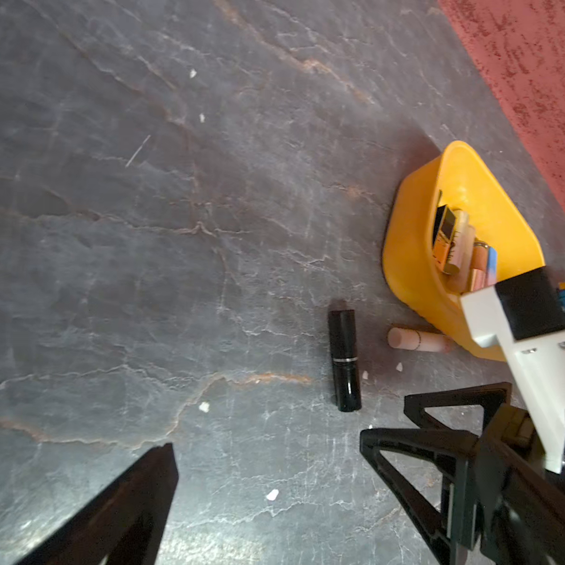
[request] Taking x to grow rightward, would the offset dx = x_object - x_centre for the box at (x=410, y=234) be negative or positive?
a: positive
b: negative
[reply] a
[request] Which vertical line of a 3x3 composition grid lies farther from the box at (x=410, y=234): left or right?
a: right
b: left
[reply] b
